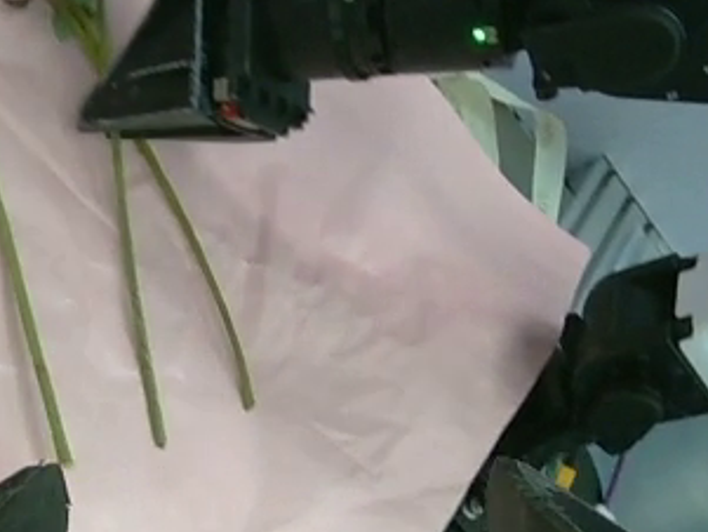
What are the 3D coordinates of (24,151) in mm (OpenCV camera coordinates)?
(-163, -56, 447)

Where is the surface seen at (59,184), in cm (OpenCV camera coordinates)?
(-14.7, -4.0, 45.4)

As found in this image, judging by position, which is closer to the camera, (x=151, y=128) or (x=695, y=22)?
(x=695, y=22)

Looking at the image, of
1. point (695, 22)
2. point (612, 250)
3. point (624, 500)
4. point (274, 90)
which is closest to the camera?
point (695, 22)

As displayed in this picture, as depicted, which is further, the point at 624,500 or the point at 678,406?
the point at 624,500

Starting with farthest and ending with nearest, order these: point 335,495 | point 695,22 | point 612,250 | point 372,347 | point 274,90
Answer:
point 612,250, point 372,347, point 335,495, point 274,90, point 695,22

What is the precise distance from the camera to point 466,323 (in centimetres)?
57.0

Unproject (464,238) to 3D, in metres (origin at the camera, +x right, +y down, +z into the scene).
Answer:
(0.071, -0.016, 0.619)

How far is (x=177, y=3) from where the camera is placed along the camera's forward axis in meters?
0.424

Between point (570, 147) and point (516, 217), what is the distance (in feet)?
0.663

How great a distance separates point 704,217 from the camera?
82.9cm

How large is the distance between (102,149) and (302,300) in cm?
13.7

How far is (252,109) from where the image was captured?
0.420 m

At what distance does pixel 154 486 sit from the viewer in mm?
421

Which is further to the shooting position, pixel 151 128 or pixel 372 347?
pixel 372 347

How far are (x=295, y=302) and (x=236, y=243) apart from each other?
47 millimetres

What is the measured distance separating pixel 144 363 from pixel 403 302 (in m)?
0.178

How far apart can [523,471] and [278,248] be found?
1.306ft

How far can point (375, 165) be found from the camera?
60.5 centimetres

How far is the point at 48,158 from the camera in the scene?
455 millimetres

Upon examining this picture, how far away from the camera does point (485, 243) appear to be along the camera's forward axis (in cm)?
63.0

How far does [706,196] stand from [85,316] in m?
0.581

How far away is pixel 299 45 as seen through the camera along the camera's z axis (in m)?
0.413
